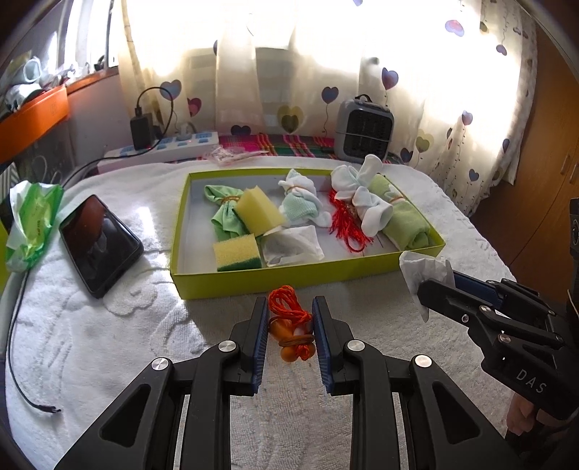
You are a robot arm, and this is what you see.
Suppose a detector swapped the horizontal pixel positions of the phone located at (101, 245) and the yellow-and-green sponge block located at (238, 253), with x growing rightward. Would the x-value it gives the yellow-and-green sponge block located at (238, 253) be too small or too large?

Too small

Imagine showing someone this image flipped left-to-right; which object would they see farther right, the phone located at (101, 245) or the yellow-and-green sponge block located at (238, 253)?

The phone

